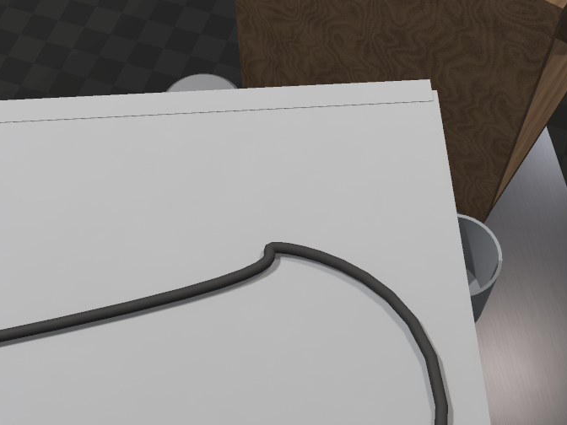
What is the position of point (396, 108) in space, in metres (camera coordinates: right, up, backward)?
(0.073, 0.067, -0.601)

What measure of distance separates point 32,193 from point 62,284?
0.07 metres

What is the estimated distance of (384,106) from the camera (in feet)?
1.98

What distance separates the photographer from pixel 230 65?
100.9 cm

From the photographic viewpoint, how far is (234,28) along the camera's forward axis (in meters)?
1.03

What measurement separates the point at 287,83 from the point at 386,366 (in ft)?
1.50

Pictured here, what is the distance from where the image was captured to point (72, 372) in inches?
20.45

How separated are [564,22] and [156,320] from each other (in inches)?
24.76

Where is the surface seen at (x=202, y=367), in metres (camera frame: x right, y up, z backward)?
(-0.045, -0.085, -0.520)

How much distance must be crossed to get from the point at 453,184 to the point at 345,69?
15.1 centimetres

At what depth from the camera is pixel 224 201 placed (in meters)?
0.57

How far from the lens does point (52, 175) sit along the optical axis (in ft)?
1.90

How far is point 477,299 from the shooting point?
0.79 meters

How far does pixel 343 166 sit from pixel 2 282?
21.4 centimetres

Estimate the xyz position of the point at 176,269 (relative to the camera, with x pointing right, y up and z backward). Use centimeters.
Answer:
(-6.2, -3.3, -54.9)

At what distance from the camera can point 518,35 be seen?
0.68 m

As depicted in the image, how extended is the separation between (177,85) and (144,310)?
45.7 cm

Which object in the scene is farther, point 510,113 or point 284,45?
point 284,45

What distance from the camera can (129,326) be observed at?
0.53 metres
